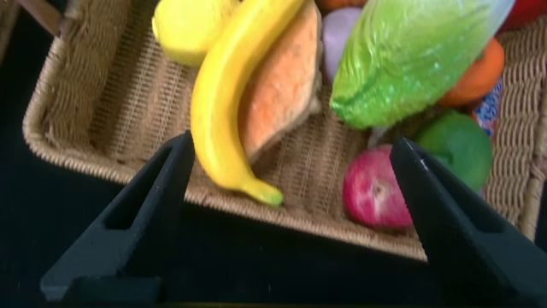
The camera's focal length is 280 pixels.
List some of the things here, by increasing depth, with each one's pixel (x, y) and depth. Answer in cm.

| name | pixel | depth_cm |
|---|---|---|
| green lettuce | [400, 57] | 17.8 |
| yellow banana | [224, 74] | 19.4 |
| yellow lemon | [185, 30] | 20.9 |
| orange bread slice | [280, 94] | 21.7 |
| green lime | [456, 141] | 22.6 |
| orange fruit | [482, 76] | 24.4 |
| wicker basket | [106, 96] | 25.2 |

